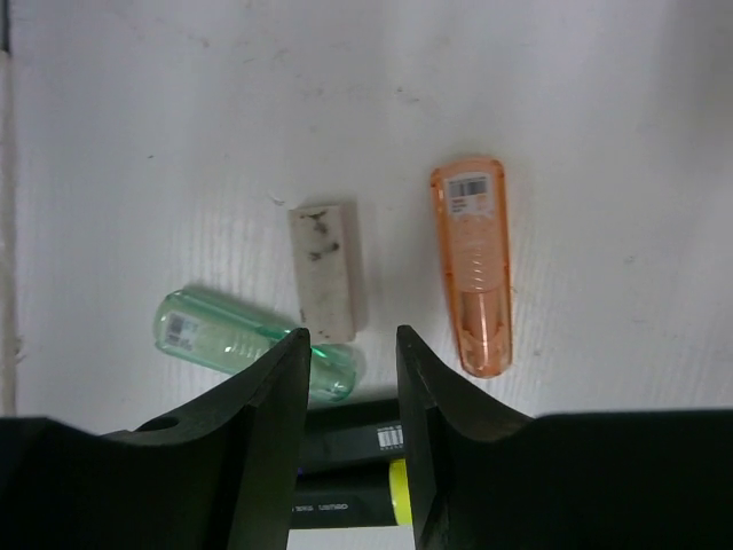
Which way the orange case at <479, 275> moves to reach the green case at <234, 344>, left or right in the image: left.
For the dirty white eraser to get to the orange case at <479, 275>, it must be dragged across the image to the right.
